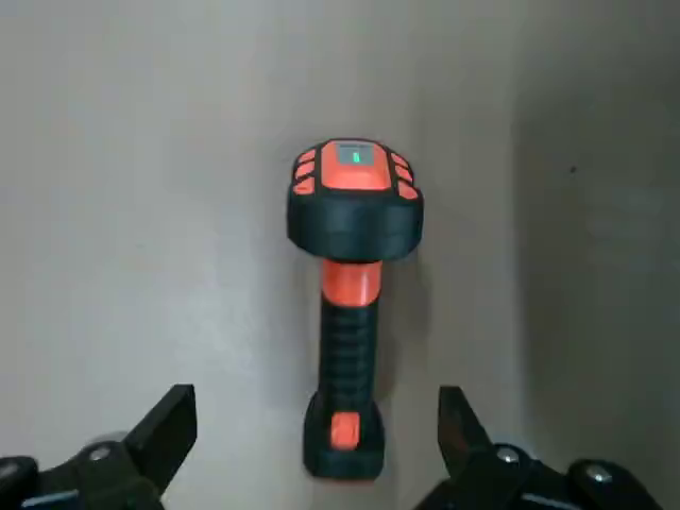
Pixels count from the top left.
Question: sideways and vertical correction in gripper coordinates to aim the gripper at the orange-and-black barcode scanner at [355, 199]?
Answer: 1.4 centimeters right / 7.4 centimeters up

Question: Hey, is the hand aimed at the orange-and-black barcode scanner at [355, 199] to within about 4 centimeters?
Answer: No

